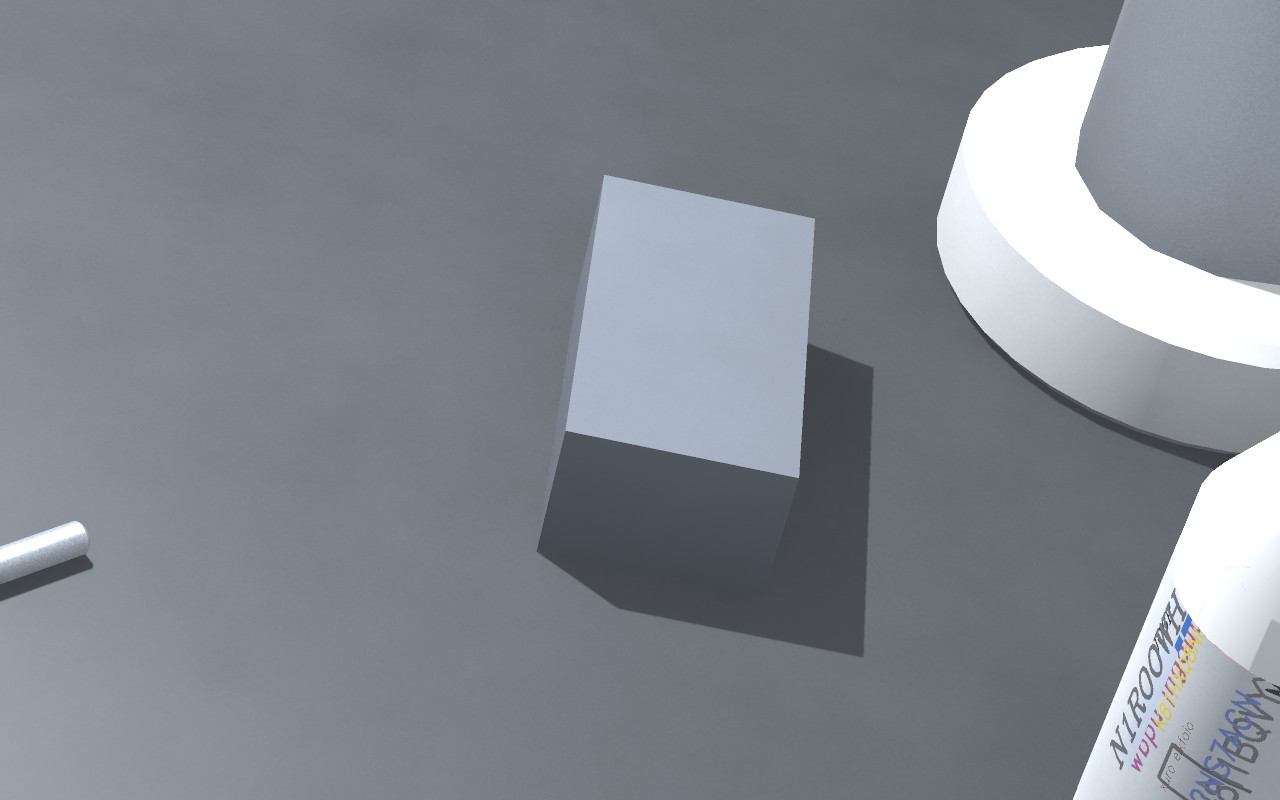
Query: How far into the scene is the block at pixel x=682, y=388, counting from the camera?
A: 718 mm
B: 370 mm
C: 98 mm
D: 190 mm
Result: A
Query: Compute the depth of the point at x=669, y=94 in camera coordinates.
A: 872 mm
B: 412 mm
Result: A
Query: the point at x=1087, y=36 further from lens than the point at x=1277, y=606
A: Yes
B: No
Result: A
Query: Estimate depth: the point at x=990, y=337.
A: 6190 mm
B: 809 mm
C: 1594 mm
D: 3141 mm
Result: B
